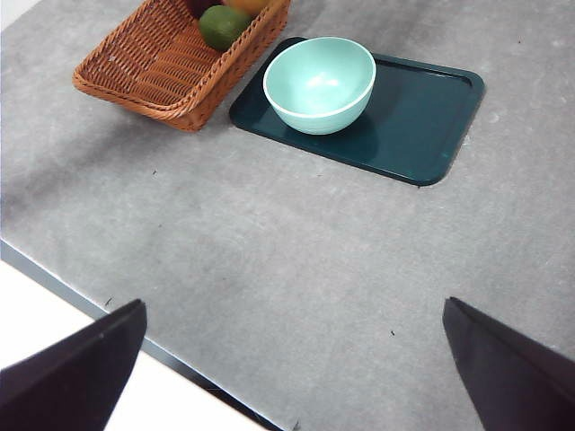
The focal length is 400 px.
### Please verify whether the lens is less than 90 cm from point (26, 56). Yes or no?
Yes

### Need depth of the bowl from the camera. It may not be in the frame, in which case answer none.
Approx. 48.2 cm

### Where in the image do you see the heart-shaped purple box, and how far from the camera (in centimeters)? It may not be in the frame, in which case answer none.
none

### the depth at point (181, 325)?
Approx. 37.6 cm

